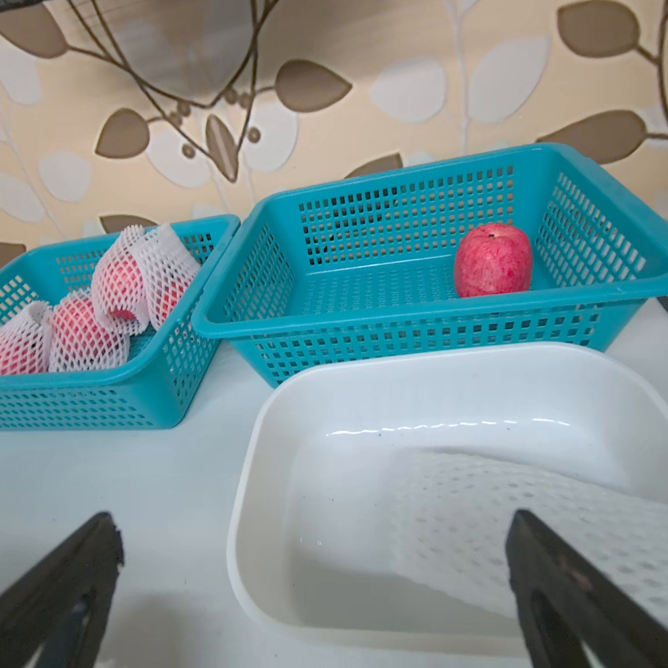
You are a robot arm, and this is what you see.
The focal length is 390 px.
Toward which side of the picture must the bare red apple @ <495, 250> be pushed to come into line with the gripper?
Answer:
left
Which horizontal way, in image terms, does the white tray @ <549, 406> need to be moved to align with the gripper?
Answer:
left
The white tray @ <549, 406> stays where it is. Does the bare red apple need to move up or down in the image to get there?
Answer:
down
